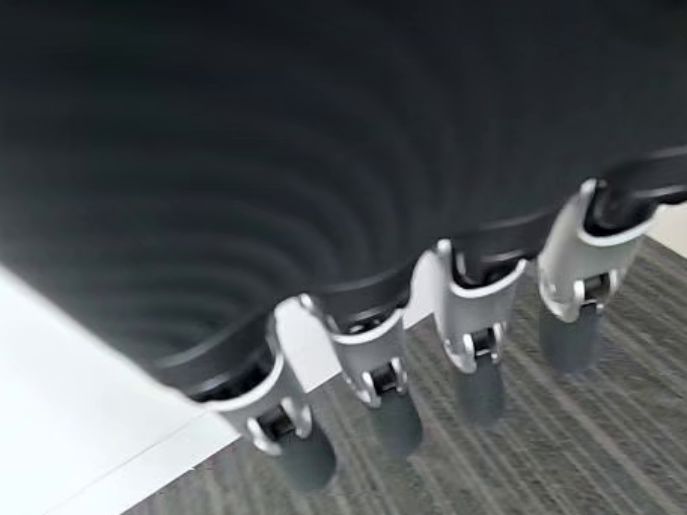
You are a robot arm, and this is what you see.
Q1. Estimate the distance between the camera and the surface at (30, 362).
1: 44.9 cm
2: 20.6 cm
3: 4.4 cm
4: 9.5 cm
A1. 1: 44.9 cm

Q2. What's the depth to the surface at (496, 188)?
1: 8.5 cm
2: 17.8 cm
A2. 1: 8.5 cm

Q3. distance camera the surface at (663, 292)
1: 42.6 cm
2: 169.4 cm
3: 84.9 cm
A3. 1: 42.6 cm

Q4. Is the surface at (415, 377) in excess of 28 cm from the lens?
1: Yes
2: No
A4. 1: Yes

Q5. Measure the surface at (354, 481) to the surface at (496, 188), straight line.
1: 20.6 cm
2: 42.4 cm
3: 87.5 cm
A5. 2: 42.4 cm

Q6. How far is the surface at (668, 262) from me, looking through this camera?
1: 44.8 cm
2: 27.5 cm
3: 16.9 cm
A6. 1: 44.8 cm

Q7. Given 80 cm, is the surface at (499, 490) nearer the camera than that?
1: No
2: Yes
A7. 2: Yes

Q8. how far is it the surface at (415, 377) to the surface at (30, 362)
1: 35.9 cm
2: 24.7 cm
3: 52.2 cm
4: 17.0 cm
A8. 1: 35.9 cm

